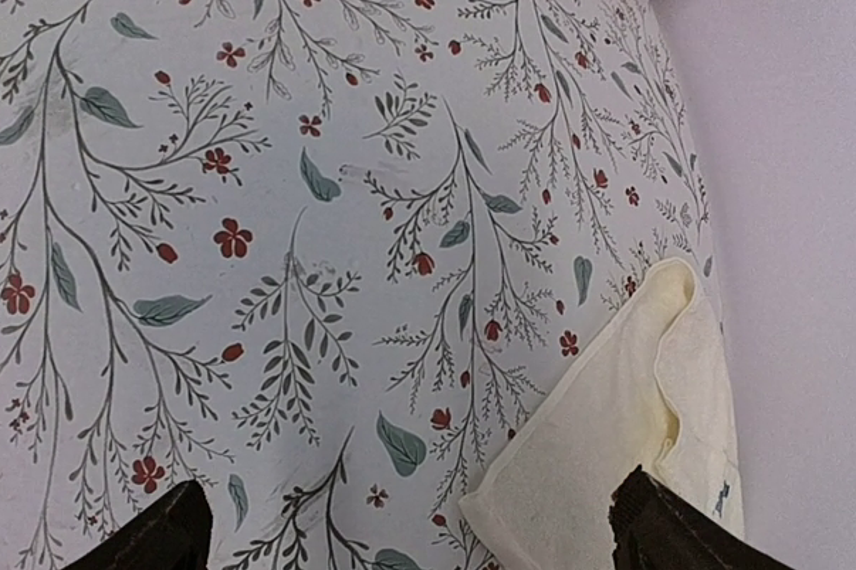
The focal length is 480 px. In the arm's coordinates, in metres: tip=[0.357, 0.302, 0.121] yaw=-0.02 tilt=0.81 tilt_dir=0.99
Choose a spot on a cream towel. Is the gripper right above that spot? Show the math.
Cream towel: at (646, 400)
Spot straight below the gripper: (281, 442)
Offset right in the image ≈ 0.251 m
Offset up in the image ≈ 0.000 m
Image right, in the arm's axes = (cos(yaw), sin(yaw)) = (cos(-0.02), sin(-0.02)) = (1.000, -0.020)
Image up, in the arm's axes = (-sin(yaw), cos(yaw)) = (0.020, 1.000)
Move = offset right × image right + offset up × image up = 0.251 × (1.000, -0.020) + 0.000 × (0.020, 1.000) = (0.251, -0.005) m
Goal = tip + move = (0.357, 0.302) + (0.251, -0.005) = (0.608, 0.297) m
Length of the move = √(0.251² + (-0.005)²) = 0.251 m
Lined up (within 0.02 m)? 0.251 ≥ 0.02, so no
